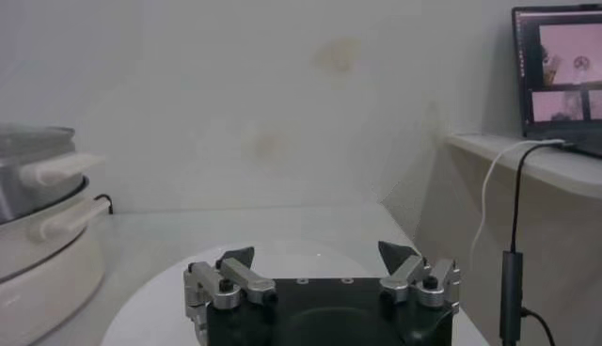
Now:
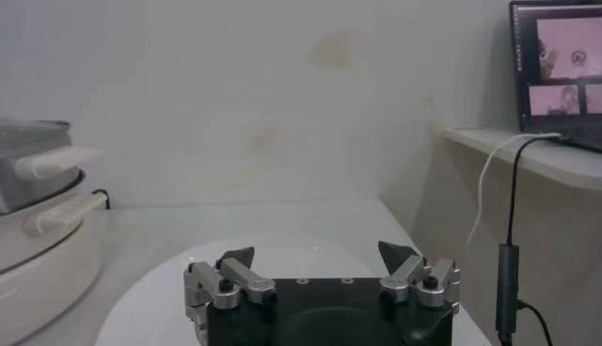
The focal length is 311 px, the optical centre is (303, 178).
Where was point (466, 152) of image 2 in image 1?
[468, 158]
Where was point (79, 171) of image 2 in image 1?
[83, 178]
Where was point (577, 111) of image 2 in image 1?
[580, 117]
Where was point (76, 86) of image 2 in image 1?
[80, 91]
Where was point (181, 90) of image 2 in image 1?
[184, 96]
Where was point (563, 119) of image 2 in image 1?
[566, 125]
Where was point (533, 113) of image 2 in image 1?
[536, 119]
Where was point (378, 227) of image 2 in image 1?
[379, 230]
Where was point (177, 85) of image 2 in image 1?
[180, 90]
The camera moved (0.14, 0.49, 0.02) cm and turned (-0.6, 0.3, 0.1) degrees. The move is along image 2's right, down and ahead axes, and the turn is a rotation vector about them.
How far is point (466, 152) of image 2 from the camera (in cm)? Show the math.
In image 1: (468, 158)
Lens distortion: small
Corrected for the turn = (468, 158) rotated by (0.6, -0.3, -0.1) degrees = (466, 155)
Disparity in y = 155 - 152 = 3 px, too small to triangulate
Depth by eye ~ 69.2 cm
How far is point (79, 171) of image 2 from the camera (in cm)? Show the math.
In image 1: (83, 178)
Lens distortion: small
Corrected for the turn = (83, 178) rotated by (0.6, -0.3, -0.1) degrees = (81, 175)
Disparity in y = 175 - 171 = 4 px, too small to triangulate
Depth by eye ~ 42.7 cm
